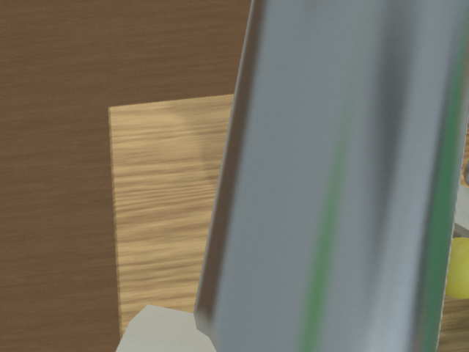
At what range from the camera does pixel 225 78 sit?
6.309 feet

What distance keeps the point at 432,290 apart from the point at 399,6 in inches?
2.53

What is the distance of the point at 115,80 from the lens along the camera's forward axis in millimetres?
1922

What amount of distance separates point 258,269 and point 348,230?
0.021 metres

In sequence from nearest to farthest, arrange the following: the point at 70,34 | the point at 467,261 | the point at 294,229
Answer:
the point at 294,229 → the point at 467,261 → the point at 70,34

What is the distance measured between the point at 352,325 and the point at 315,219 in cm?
2.3

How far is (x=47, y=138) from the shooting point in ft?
5.990

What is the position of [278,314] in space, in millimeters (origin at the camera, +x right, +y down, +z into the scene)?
(9, 29, 171)

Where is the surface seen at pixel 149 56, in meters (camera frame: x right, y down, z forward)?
(-0.209, -0.293, 1.964)

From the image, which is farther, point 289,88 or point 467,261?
point 467,261

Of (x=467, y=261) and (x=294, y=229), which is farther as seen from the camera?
(x=467, y=261)

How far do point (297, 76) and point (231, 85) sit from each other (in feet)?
5.710

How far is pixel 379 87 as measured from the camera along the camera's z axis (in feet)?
0.581

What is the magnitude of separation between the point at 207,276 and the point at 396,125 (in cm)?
5.6

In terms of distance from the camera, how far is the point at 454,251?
54.6 centimetres

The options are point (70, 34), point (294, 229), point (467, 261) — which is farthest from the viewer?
point (70, 34)

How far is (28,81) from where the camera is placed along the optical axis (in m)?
1.921

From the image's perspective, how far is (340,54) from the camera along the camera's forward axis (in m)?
0.179

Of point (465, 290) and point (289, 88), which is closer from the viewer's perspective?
point (289, 88)

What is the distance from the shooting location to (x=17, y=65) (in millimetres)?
1948

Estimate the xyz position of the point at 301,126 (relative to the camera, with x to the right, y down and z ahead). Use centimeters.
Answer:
(1.5, -1.1, 17.9)

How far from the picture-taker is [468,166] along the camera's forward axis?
569 millimetres
